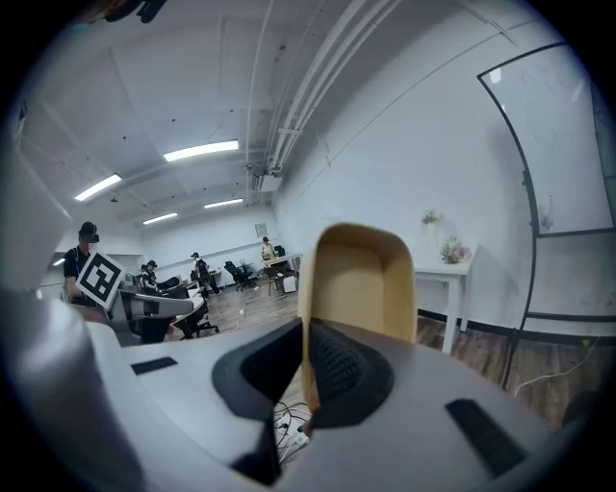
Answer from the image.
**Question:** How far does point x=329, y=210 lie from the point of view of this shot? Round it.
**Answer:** 95 inches.

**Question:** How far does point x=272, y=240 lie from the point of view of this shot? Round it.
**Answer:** 227 inches.

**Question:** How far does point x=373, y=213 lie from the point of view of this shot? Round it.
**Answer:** 63 inches.

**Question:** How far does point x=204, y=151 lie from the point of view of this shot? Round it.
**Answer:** 69 inches.

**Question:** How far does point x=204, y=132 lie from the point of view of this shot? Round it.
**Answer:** 76 inches.

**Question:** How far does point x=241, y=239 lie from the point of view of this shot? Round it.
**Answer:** 206 inches.

